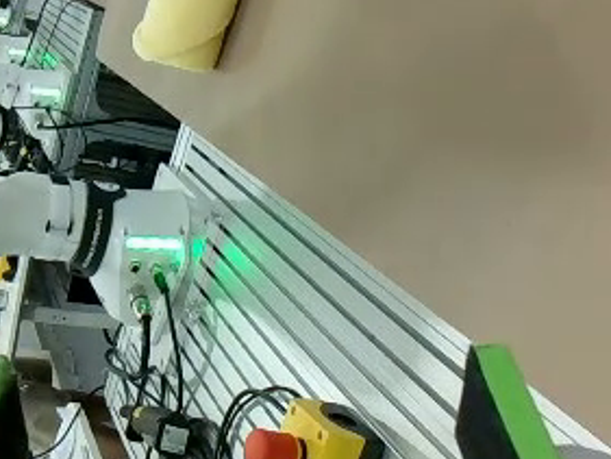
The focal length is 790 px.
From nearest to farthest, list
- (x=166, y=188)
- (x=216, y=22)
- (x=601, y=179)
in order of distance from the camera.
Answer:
(x=601, y=179) < (x=216, y=22) < (x=166, y=188)

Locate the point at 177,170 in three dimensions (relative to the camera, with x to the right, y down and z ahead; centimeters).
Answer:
(-18.5, -8.4, 113.5)

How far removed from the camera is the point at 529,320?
1.148 feet

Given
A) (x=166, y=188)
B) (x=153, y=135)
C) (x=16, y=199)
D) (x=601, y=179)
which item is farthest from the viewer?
(x=153, y=135)

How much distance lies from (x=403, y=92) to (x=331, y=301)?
1.088ft

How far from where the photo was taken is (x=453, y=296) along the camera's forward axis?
1.306 feet

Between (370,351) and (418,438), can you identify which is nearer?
(418,438)

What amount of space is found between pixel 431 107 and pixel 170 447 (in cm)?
63.1

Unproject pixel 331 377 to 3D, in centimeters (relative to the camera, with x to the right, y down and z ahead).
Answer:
(2.5, 13.8, 73.4)

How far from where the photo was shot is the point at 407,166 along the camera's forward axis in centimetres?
44.4

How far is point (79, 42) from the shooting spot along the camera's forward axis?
2005 millimetres

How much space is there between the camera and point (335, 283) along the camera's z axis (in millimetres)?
755

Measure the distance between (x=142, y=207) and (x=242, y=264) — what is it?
19.2 cm

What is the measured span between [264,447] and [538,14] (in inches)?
16.07

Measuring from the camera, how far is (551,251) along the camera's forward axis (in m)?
0.35

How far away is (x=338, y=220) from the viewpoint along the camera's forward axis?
49.7 centimetres

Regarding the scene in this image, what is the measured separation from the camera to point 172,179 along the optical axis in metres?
1.14

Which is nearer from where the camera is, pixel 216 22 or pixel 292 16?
pixel 292 16

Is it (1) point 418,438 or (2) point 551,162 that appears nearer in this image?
(2) point 551,162

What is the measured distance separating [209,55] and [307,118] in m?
0.19

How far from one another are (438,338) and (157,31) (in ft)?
1.16

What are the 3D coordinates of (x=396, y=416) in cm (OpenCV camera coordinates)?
(7.6, 15.4, 64.4)

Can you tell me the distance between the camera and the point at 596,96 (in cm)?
33.4
